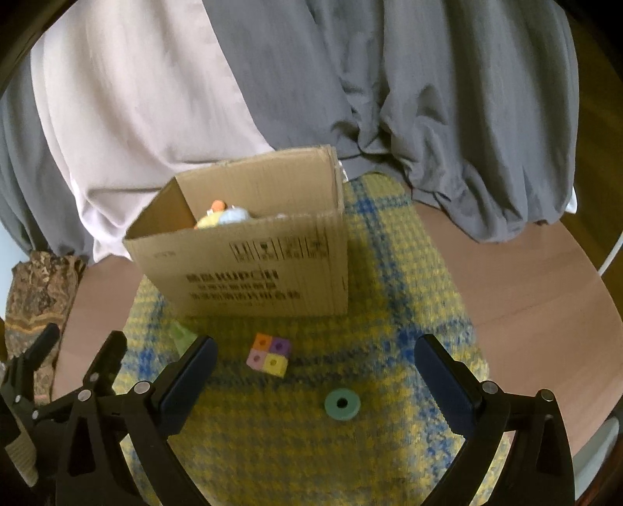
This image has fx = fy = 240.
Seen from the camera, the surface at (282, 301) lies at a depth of 256 millimetres.
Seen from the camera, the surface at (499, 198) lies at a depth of 306 millimetres.
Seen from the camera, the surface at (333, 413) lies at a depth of 199 millimetres.
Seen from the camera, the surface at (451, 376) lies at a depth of 70 millimetres.
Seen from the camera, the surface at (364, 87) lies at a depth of 314 millimetres.
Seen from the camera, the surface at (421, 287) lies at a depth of 290 millimetres.
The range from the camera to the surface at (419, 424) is 183 millimetres.
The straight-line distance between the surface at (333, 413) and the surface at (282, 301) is 128 millimetres.
